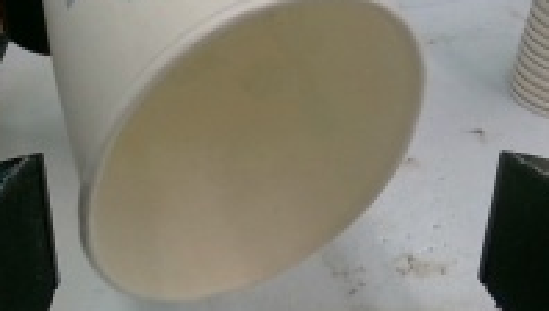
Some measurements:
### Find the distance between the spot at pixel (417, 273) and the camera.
Approximately 9.9 inches.

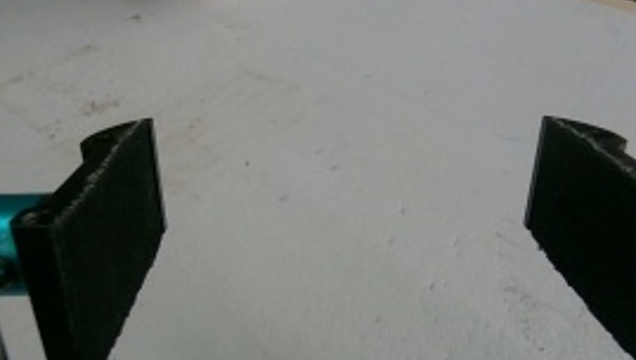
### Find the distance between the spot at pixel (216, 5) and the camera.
Approximately 15.6 inches.

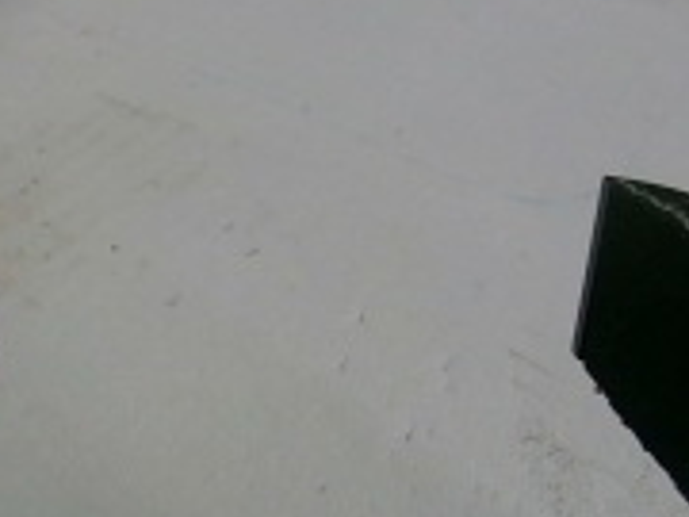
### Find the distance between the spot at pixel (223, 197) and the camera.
Approximately 11.2 inches.

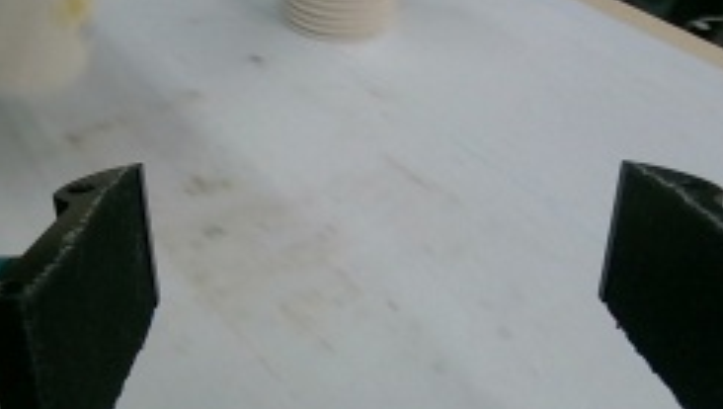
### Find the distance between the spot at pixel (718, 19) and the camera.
Approximately 61.8 inches.

